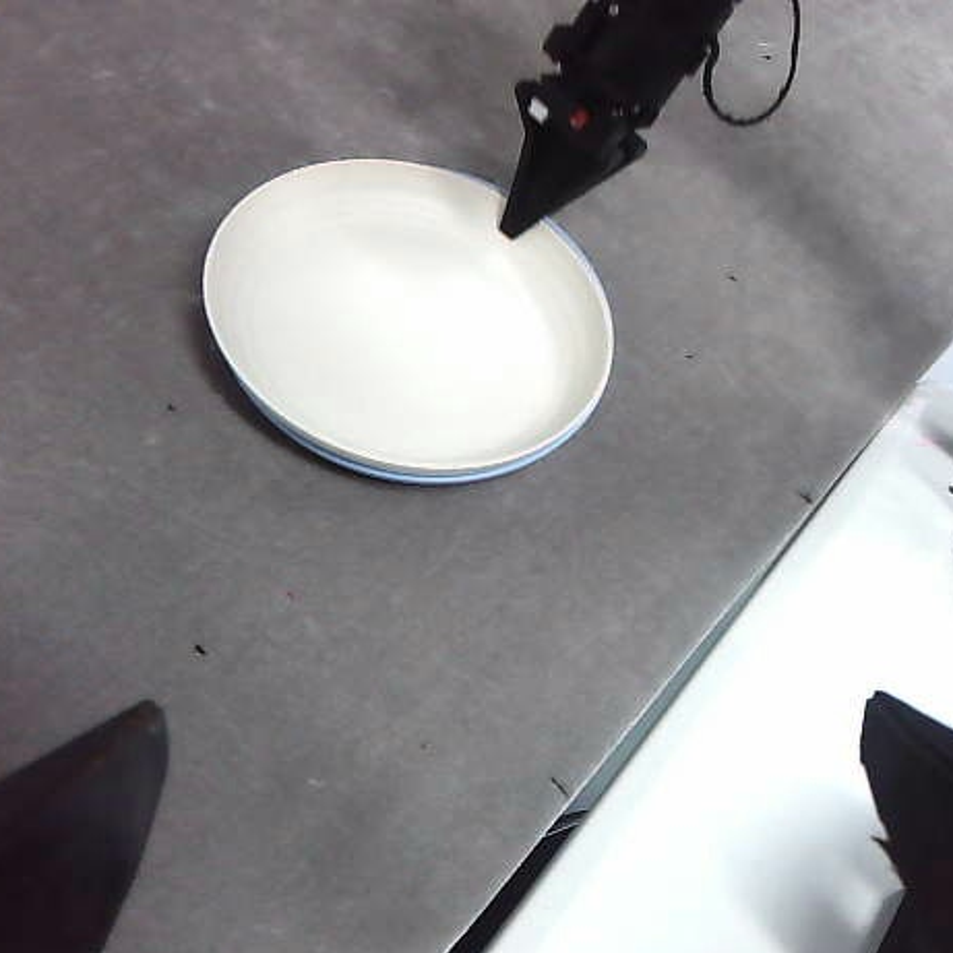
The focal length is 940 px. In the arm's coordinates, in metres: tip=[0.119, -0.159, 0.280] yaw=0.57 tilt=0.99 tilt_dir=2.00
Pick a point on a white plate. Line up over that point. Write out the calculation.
White plate: at (395, 311)
Spot straight below the gripper: below the image
Offset right in the image: about -0.015 m
Offset up in the image: about 0.321 m
Image right, in the arm's axes = (cos(yaw), sin(yaw)) = (cos(0.57), sin(0.57)) = (0.842, 0.540)
Image up, in the arm's axes = (-sin(yaw), cos(yaw)) = (-0.540, 0.842)
Move = offset right * image right + offset up * image up = -0.015 * (0.842, 0.540) + 0.321 * (-0.540, 0.842) = (-0.186, 0.262) m
New position = tip + move = (0.119, -0.159) + (-0.186, 0.262) = (-0.067, 0.103) m
Length of the move = sqrt((-0.186)^2 + 0.262^2) = 0.321 m
Lined up before moving (within 0.02 m)? 0.321 >= 0.02, so no
